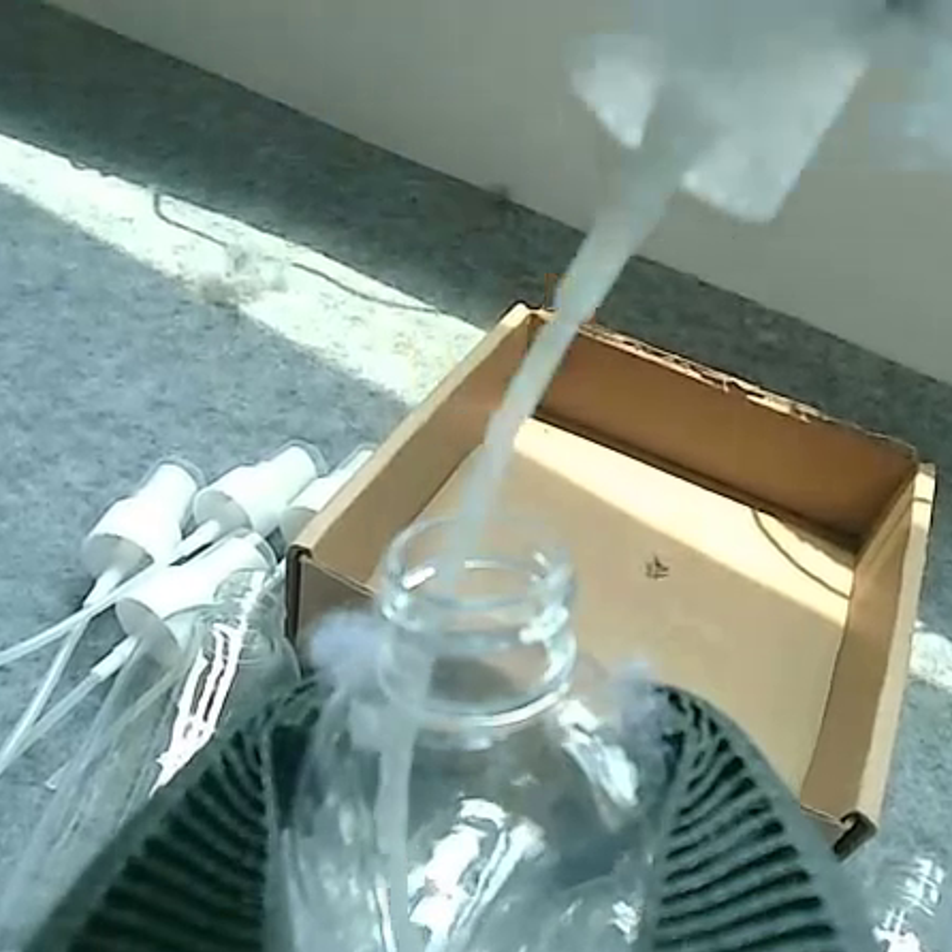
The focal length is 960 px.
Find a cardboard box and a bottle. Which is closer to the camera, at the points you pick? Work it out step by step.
Cardboard box: pixel (741, 532), depth ~ 33.9 cm
Bottle: pixel (430, 880), depth ~ 10.2 cm
Comparison: 10.2 < 33.9
Closer: bottle
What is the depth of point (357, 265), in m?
0.427
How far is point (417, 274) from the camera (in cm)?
43.2
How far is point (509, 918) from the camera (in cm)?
10.3
